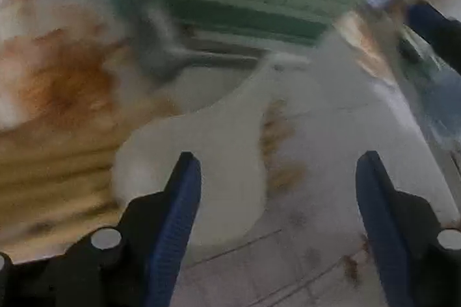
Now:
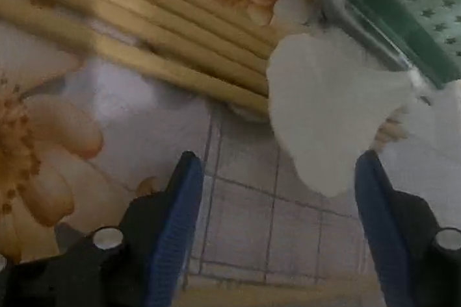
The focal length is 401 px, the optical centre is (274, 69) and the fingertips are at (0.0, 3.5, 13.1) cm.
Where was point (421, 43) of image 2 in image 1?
[274, 23]
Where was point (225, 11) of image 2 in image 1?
[76, 142]
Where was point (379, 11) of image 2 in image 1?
[220, 21]
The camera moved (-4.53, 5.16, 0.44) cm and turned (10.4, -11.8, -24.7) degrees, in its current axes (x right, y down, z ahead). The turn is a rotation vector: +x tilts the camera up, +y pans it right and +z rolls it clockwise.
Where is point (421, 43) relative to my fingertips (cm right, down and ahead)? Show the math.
Same point in image 1: (274, 23)
Lens distortion: small
Without the rotation = (274, 23) rotated by (-10.4, 11.8, 24.7) degrees = (359, 116)
Disparity in y = 116 − 43 = 73 px
Pixels from centre = 116 − 69 = 47 px
Depth = (focal length × move down − pixels from centre × move ahead) ÷ disparity = (401 × 5.16 − 47 × 0.44) ÷ 73 = (2069.16 − 20.68) ÷ 73 = 2048.48 ÷ 73 = 28.1 cm
Right of the camera ≈ 10.8 cm
Down from the camera ≈ -2.0 cm
Offset = (right, down, depth) − fingertips = (10.8, -2.0, 28.1) − (0.0, 3.5, 13.1) = (10.8, -5.5, 15.0) cm
Between the fingers? no
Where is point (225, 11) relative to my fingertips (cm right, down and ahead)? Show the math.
Same point in image 1: (76, 142)
Lens distortion: significant, but it mostly cancels in the depth
Without the rotation = (76, 142) rotated by (-10.4, 11.8, 24.7) degrees = (138, 139)
Disparity in y = 139 − 11 = 128 px
Pixels from centre = 139 − 69 = 70 px
Depth = (focal length × move down − pixels from centre × move ahead) ÷ disparity = (401 × 5.16 − 70 × 0.44) ÷ 128 = (2069.16 − 30.8) ÷ 128 = 2038.36 ÷ 128 = 15.9 cm
Right of the camera = (x − centre x) × depth ÷ focal length = (225 − 274) × 15.9 ÷ 401 = -1.9 cm
Down from the camera = (y − centre y) × depth ÷ focal length = (11 − 69) × 15.9 ÷ 401 = -2.3 cm
Offset = (right, down, depth) − fingertips = (-1.9, -2.3, 15.9) − (0.0, 3.5, 13.1) = (-1.9, -5.8, 2.8) cm
Between the fingers? no
